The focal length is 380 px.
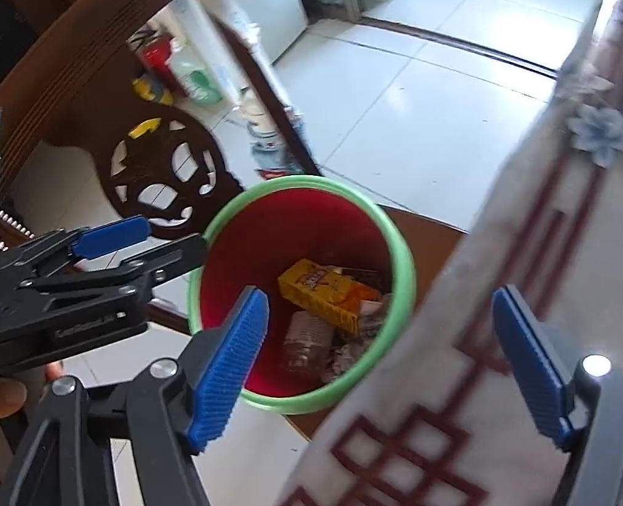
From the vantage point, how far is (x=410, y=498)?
20.1 centimetres

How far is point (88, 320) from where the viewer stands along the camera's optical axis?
135 millimetres

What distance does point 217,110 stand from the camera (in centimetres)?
157.9

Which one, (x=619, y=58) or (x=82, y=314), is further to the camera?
(x=619, y=58)

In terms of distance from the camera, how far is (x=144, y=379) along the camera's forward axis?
80 millimetres

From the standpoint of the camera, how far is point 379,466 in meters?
0.22

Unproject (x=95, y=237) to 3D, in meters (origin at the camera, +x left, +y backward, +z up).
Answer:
(0.146, -0.224, 0.004)

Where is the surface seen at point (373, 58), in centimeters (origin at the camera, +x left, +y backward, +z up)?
(-23.4, -137.5, 78.4)

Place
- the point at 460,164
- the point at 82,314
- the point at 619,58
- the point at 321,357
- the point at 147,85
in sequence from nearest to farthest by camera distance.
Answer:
the point at 82,314 < the point at 619,58 < the point at 321,357 < the point at 460,164 < the point at 147,85

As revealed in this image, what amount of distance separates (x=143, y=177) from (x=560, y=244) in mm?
451

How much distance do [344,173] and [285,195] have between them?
82.2cm

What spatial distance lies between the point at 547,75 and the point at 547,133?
3.853ft

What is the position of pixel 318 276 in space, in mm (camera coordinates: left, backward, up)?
(-9, -516, -32)

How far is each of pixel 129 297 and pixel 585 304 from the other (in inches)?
10.19

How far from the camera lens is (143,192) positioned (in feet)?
1.61

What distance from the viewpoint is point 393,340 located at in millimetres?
310

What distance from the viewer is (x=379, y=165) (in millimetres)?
1175

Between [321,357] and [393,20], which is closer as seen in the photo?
[321,357]

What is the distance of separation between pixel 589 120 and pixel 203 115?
1.62m

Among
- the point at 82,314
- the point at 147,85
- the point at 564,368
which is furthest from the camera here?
the point at 147,85

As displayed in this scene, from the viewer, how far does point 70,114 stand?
34.6 centimetres

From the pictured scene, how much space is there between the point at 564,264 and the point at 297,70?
59.95 inches

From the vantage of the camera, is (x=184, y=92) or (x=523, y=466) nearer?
(x=523, y=466)
